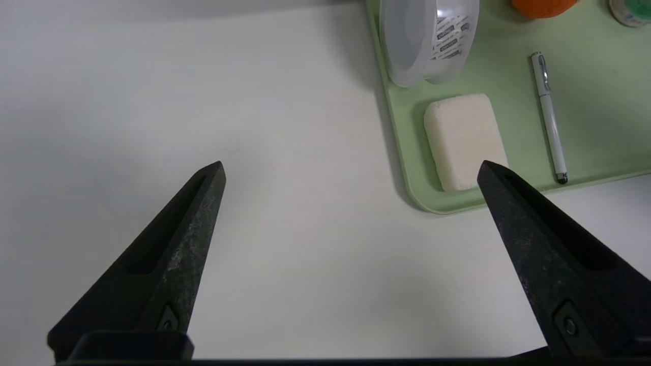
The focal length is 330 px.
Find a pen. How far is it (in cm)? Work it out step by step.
Location: (541, 74)
Edge pixels: (536, 51), (562, 183)
Size in the image = √((562 − 536)² + (183 − 51)²) = 135 px
Physical size ≈ 13.9 cm
Distance from the camera = focal length × physical size ÷ size in the image = 330 × 13.9 ÷ 135 = 34.0 cm
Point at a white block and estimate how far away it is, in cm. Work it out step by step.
Location: (464, 138)
Edge pixels: (453, 97), (476, 181)
Size in the image = √((476 − 453)² + (181 − 97)²) = 87 px
Physical size ≈ 7.9 cm
Distance from the camera = focal length × physical size ÷ size in the image = 330 × 7.9 ÷ 87 = 30.0 cm
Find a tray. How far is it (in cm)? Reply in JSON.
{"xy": [595, 50], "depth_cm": 35.7}
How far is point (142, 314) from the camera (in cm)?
6.4
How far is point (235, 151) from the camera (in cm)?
29.7
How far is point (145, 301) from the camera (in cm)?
6.6
